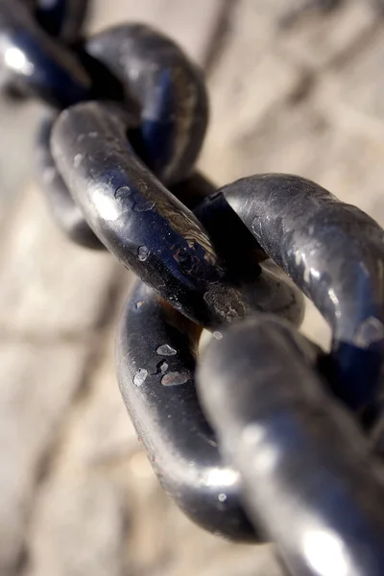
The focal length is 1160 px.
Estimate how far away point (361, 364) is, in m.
0.174
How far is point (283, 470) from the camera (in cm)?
16.0
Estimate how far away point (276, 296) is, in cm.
22.9
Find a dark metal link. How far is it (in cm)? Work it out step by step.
Pixel: (176, 413)
Opposite edges: (132, 292), (226, 536)
Span in pixels = sqrt((226 - 132)^2 + (536 - 292)^2) = 261 px
Actual span: about 4.5 cm
Depth = focal length * actual span / span in pixels = 1160 * 4.5 / 261 = 20.0 cm
